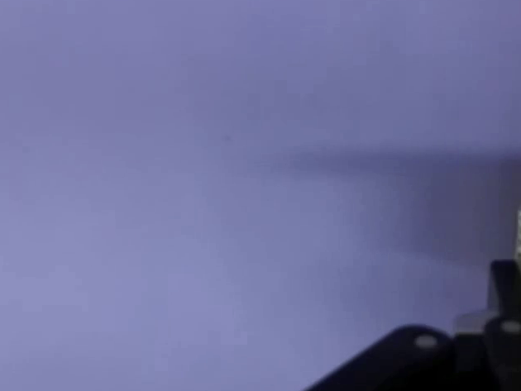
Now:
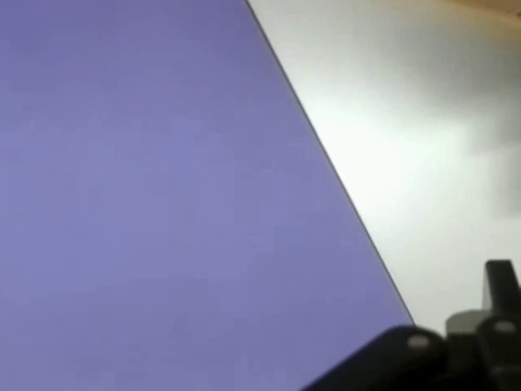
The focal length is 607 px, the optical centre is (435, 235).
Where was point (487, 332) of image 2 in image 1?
on the gripper
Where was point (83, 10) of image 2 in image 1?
[477, 27]
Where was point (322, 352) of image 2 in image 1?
out of view
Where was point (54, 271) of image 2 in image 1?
[263, 297]
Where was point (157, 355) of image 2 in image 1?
out of view
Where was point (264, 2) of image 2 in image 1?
out of view
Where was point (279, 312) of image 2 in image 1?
out of view
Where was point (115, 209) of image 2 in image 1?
[378, 250]
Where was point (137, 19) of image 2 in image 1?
out of view
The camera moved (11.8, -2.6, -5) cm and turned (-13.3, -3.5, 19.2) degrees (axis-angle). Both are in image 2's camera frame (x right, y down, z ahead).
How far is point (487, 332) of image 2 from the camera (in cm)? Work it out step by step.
Same point in image 1: it moves with the camera, so can't triangulate
Depth by eye ≈ 12.5 cm
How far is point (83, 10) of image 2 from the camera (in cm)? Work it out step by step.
Same point in image 1: (477, 27)
Lens distortion: small
Without the rotation = (477, 27) rotated by (13.3, 3.5, -19.2) degrees = (416, -155)
Shift in x = 416 - 83 = 333 px
Pixels from centre = 416 - 435 = -19 px
Depth = (focal length · move right - pixels from centre · move ahead) / shift = (607 · 11.8 - (-19) · (-5)) / 333 = (7162.6 - 95) / 333 = 7067.6 / 333 = 21.2 cm
